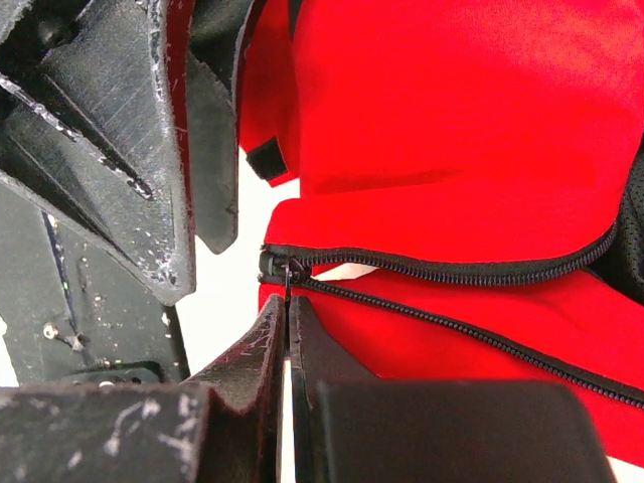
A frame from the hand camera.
Along the optical axis, what's the offset from the point at (65,57) to the point at (32,336)? Reply in plain English.
Around 167 millimeters, I think.
So which is further, the point at (590,445) or the point at (260,121)? Reply in plain English.
It's the point at (260,121).
what is distance between the point at (260,121) and the point at (164,178)
Reply in plain English.
114 millimeters
How far apart, point to point, are the point at (590,445) and the point at (74,260)? Reply in plain English.
I get 291 millimeters.
does the point at (74,260) exceed 200 millimeters in distance from the camera
Return a boolean.
True
Identify whichever of the point at (164,178) and the point at (458,283) lies farther from the camera. Reply in plain English.
The point at (458,283) is deeper.
Using depth, how far is the point at (65,57) from the point at (32,336)? Reply in plain English.
Estimated: 235 millimeters.
